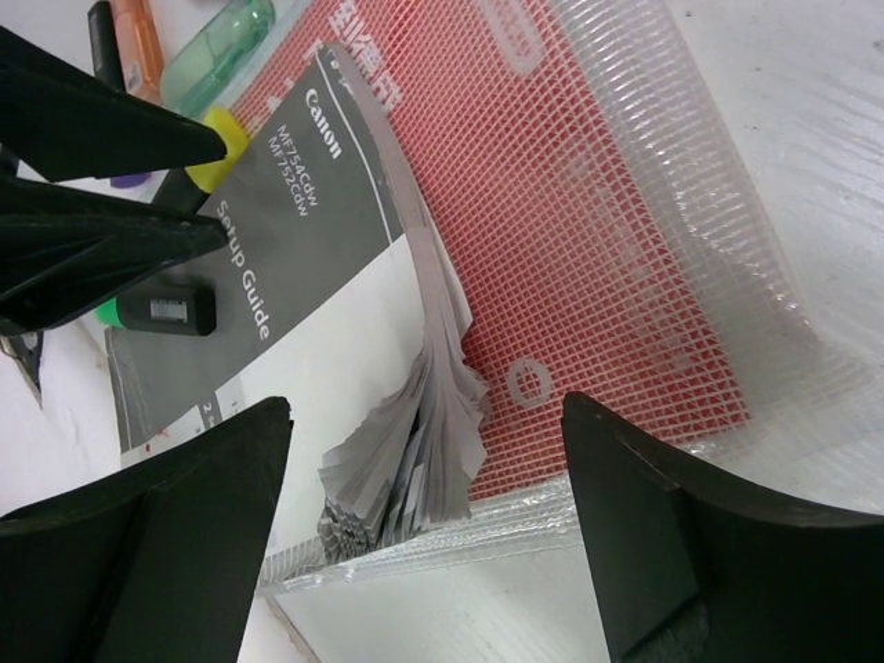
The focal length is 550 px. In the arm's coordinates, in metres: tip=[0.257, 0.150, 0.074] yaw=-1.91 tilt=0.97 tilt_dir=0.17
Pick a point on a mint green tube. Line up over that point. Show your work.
Mint green tube: at (216, 54)
Spot straight below the gripper: (513, 381)
Error right in the image ~ -0.148 m
Error up in the image ~ 0.144 m
Image right, in the arm's axes = (cos(yaw), sin(yaw)) = (cos(-1.91), sin(-1.91)) = (-0.333, -0.943)
Image up, in the arm's axes = (-sin(yaw), cos(yaw)) = (0.943, -0.333)
Move = error right * image right + error up * image up = -0.148 * (-0.333, -0.943) + 0.144 * (0.943, -0.333) = (0.185, 0.092) m
Target = tip + move = (0.257, 0.150) + (0.185, 0.092) = (0.442, 0.242) m
Length of the move = sqrt(0.185**2 + 0.092**2) = 0.207 m
Lined up before moving (within 0.02 m)? 0.207 >= 0.02, so no
